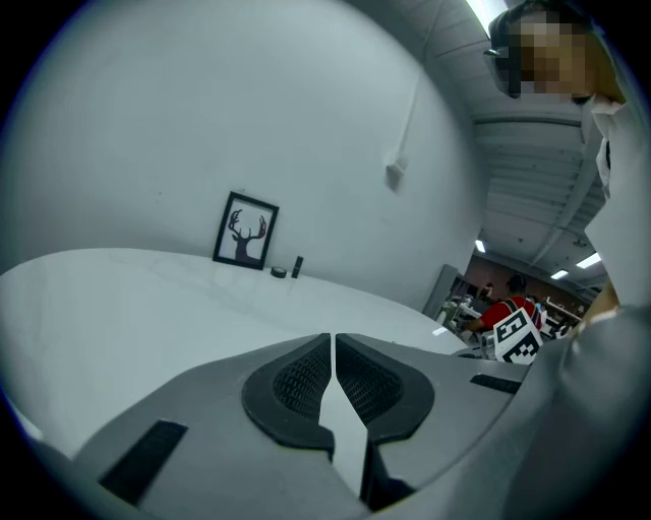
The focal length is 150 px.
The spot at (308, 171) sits 18.3 inches from the camera.
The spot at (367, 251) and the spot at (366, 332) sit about 16.2 inches from each other.
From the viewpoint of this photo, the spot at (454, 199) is 37.9 inches away.
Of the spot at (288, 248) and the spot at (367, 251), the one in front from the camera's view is the spot at (288, 248).
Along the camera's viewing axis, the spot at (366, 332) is 13.8 inches out.
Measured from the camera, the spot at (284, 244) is 19.9 inches away.
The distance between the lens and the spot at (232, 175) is 14.5 inches.
